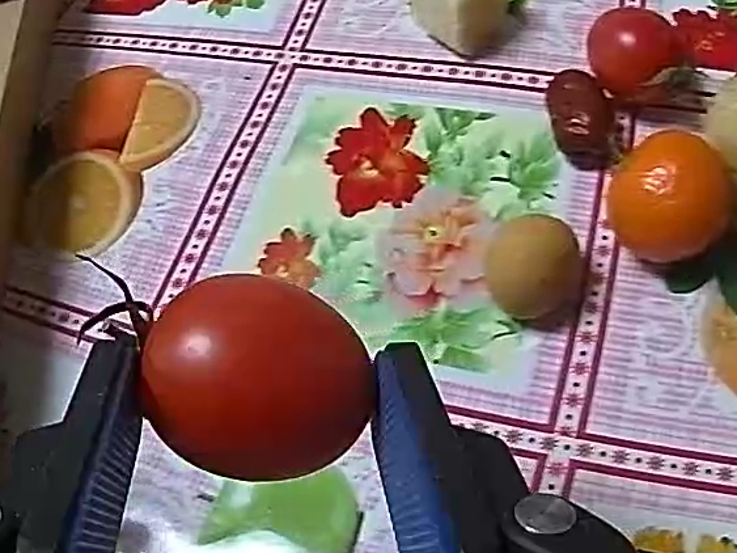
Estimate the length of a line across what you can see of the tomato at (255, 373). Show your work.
True size ≈ 3.0 cm
Edges: (247, 274), (264, 481)
Apparent size = √((264 - 247)² + (481 - 274)²) = 208 px
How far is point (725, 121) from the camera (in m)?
0.194
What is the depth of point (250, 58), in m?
0.306
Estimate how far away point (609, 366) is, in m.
0.192
